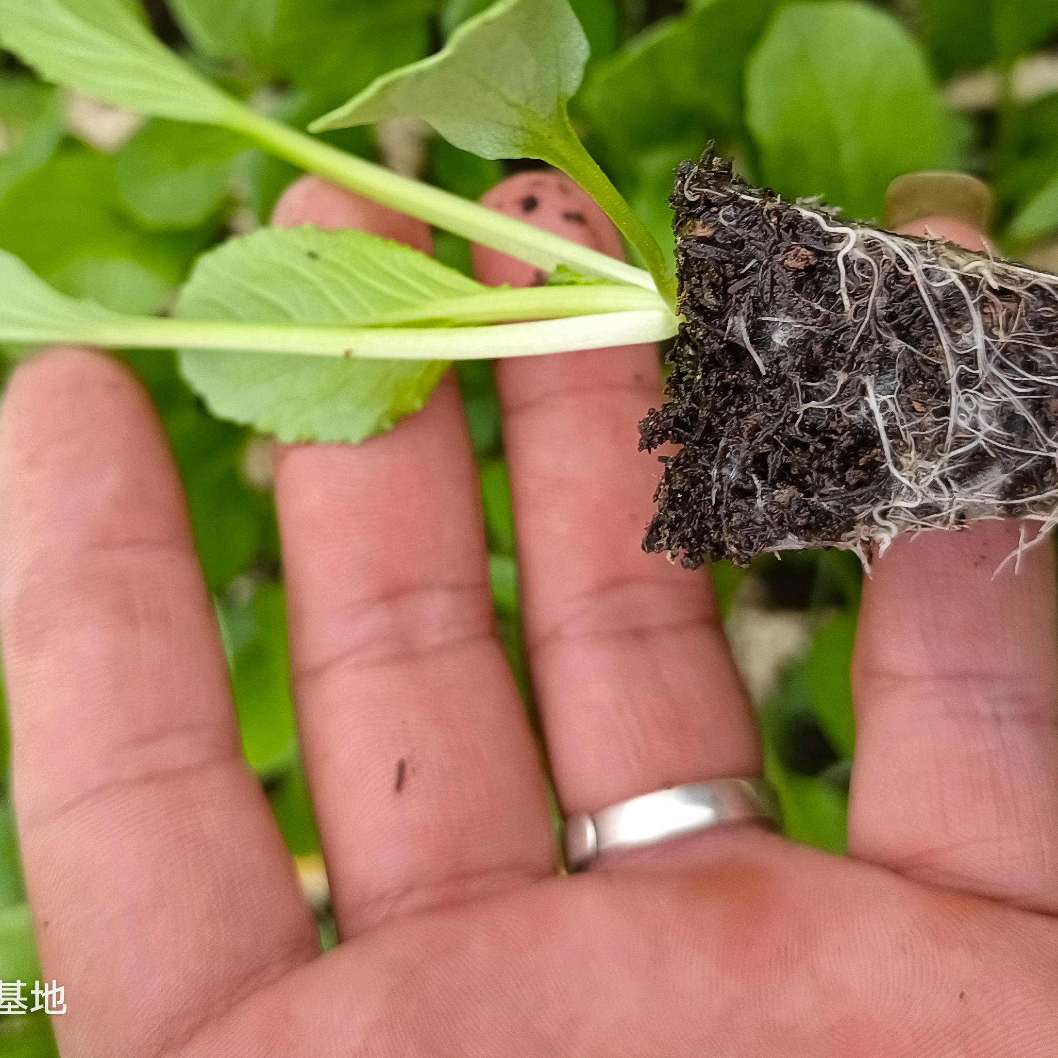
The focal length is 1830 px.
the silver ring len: 2.2 cm
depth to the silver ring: 18.0 cm
